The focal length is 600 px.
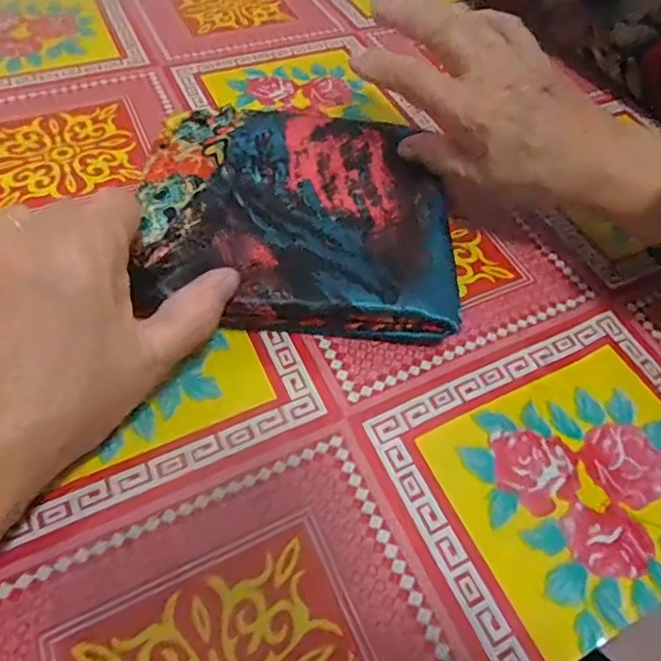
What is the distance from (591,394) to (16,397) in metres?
0.24

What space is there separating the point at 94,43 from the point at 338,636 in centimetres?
41.3

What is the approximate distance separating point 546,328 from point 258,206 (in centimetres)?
16.2

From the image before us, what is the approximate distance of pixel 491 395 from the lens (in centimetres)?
28.3

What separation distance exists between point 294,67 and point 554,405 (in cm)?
29.8

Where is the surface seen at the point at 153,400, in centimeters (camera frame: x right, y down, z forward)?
(-7.8, 2.8, 27.4)

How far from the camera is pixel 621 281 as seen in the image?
32.4 centimetres

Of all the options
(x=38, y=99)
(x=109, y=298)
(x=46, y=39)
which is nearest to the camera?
(x=109, y=298)

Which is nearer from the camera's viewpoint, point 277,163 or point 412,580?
point 412,580

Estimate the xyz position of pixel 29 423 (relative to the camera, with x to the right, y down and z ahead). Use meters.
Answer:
(-0.104, 0.030, 0.217)

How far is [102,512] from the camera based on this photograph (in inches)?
9.86

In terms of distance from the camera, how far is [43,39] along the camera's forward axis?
420 millimetres

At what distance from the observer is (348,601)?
23.9cm

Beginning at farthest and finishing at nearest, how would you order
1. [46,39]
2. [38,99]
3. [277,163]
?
[46,39] > [38,99] > [277,163]

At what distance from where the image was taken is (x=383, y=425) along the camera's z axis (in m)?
0.28

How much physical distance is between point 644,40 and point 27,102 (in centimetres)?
41.9

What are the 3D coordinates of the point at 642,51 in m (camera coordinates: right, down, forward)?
(0.220, -0.197, 0.391)

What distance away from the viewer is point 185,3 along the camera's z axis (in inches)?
18.16

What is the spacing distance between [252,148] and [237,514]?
192 millimetres

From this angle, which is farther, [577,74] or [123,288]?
[577,74]

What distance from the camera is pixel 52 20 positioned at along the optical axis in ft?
1.42

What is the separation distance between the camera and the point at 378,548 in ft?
0.82
